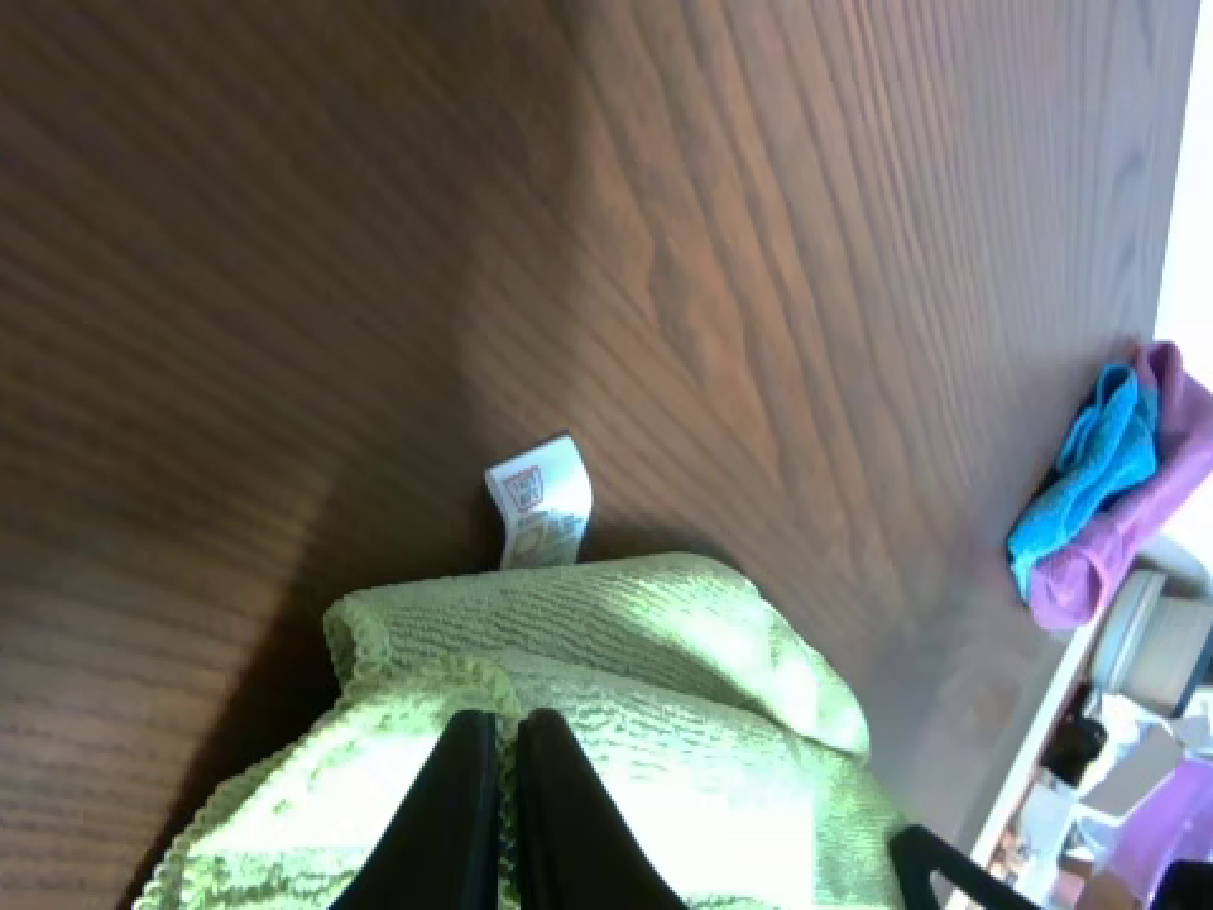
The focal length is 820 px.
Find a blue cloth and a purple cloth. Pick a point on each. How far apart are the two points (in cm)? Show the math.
Blue cloth: at (1108, 453), depth ~ 50.7 cm
Purple cloth: at (1080, 572), depth ~ 53.8 cm
Gap in the image plane ~ 7.9 cm
Depth gap = 53.8 - 50.7 = 3.1 cm
Total distance = sqrt(gap in the image plane**2 + depth gap**2) = sqrt(7.9**2 + 3.1**2) = 8.5 cm
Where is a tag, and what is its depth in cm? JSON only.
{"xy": [542, 491], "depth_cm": 15.9}
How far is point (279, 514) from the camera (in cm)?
11.9
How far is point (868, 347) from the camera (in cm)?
25.0
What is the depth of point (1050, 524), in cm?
49.5
